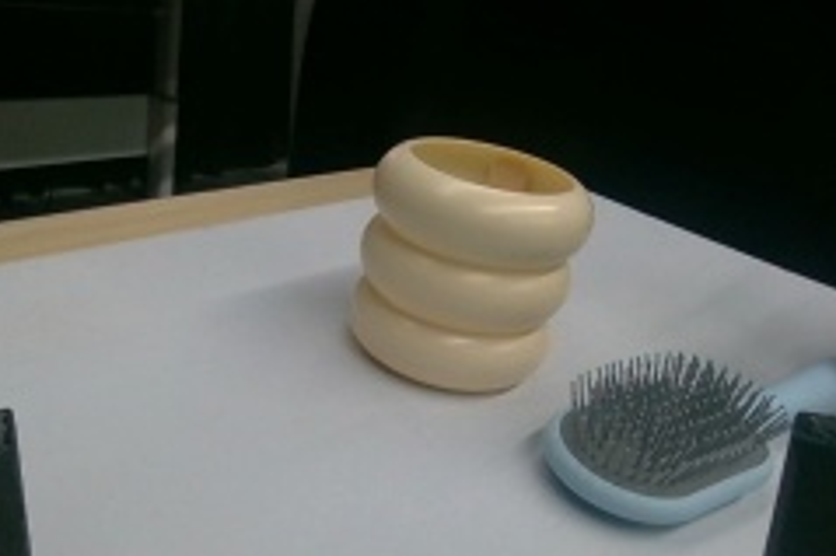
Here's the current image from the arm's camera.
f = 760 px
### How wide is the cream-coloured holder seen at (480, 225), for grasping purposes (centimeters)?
About 9.9 cm

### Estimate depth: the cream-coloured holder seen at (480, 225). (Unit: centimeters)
About 31.8 cm

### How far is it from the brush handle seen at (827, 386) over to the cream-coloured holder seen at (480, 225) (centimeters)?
About 21.9 cm

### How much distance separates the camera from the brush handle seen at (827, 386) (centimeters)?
About 39.1 cm

